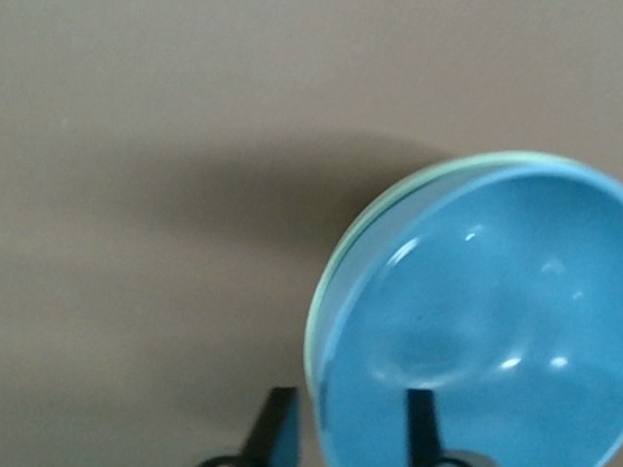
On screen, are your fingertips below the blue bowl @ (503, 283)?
Yes.
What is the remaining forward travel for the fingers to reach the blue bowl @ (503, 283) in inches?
The blue bowl is 3.6 inches ahead.
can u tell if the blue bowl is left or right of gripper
I'd say right.
